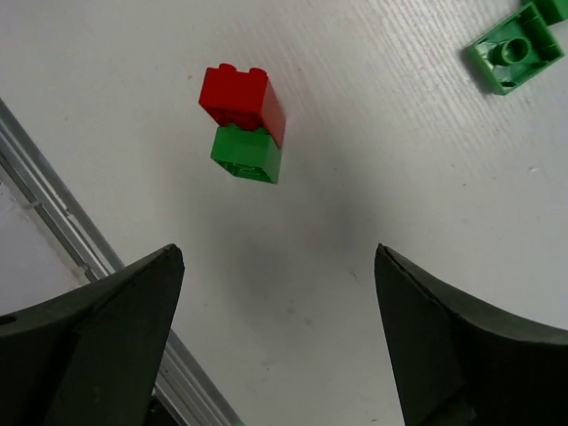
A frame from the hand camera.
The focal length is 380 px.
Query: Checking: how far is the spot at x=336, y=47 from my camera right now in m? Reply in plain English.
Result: 0.224 m.
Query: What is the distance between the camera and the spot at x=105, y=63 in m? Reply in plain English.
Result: About 0.259 m.
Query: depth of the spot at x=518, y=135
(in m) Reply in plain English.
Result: 0.217 m or so.
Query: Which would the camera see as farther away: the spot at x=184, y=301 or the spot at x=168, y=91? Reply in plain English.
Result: The spot at x=184, y=301, it's more distant.
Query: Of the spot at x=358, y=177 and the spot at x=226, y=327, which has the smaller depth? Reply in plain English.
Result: Going with the spot at x=358, y=177.
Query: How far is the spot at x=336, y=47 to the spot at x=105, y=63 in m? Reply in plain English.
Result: Somewhere around 0.156 m.
